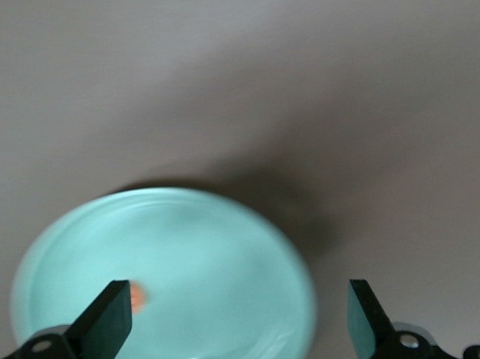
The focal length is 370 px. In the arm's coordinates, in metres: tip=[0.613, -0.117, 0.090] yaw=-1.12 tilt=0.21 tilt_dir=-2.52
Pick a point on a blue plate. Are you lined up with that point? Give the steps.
Blue plate: pixel (226, 282)
Where the gripper would land: (243, 212)
Offset right in the picture ~ -0.015 m
Offset up in the picture ~ -0.064 m
Picture right, in the arm's axes = (cos(yaw), sin(yaw)) = (cos(-1.12), sin(-1.12)) = (0.436, -0.900)
Picture up, in the arm's axes = (-sin(yaw), cos(yaw)) = (0.900, 0.436)
Move = offset right * picture right + offset up * picture up = -0.015 * (0.436, -0.900) + (-0.064) * (0.900, 0.436) = (-0.064, -0.014) m
New position = tip + move = (0.613, -0.117) + (-0.064, -0.014) = (0.549, -0.131) m
Distance to move = sqrt((-0.064)**2 + (-0.014)**2) = 0.066 m
Lined up (within 0.02 m)? 0.066 >= 0.02, so no
